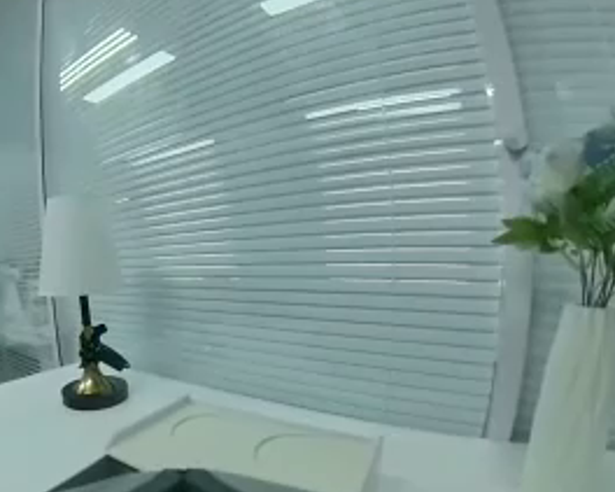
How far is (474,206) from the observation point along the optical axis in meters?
0.50

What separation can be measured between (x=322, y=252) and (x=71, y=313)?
30.93 inches

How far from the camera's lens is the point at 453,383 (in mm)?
508

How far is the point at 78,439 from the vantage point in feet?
1.31

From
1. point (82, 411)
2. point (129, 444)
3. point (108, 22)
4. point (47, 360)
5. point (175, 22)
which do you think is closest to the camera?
point (129, 444)

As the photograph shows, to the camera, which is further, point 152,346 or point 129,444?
point 152,346

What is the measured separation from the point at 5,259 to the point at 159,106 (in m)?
0.97

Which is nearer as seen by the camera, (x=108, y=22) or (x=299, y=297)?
(x=299, y=297)

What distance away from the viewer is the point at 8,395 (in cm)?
50.9

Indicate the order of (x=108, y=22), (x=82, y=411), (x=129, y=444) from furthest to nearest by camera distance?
(x=108, y=22)
(x=82, y=411)
(x=129, y=444)

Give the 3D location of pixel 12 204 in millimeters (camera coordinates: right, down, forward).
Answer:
(-1043, -191, 984)

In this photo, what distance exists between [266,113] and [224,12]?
240 mm

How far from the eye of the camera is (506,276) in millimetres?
478

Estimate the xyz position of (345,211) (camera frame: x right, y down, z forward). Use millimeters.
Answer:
(60, -54, 569)

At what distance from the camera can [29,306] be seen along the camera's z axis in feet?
3.20

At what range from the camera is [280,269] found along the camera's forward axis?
0.61 metres

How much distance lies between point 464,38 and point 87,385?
33.17 inches

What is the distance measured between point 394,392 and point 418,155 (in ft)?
1.15

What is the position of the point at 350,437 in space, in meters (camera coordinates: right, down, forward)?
(0.052, 0.189, 0.338)

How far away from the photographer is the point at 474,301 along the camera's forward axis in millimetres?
501

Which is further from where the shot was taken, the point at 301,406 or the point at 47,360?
the point at 47,360

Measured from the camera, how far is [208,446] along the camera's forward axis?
1.003ft

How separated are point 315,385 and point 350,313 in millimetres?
140
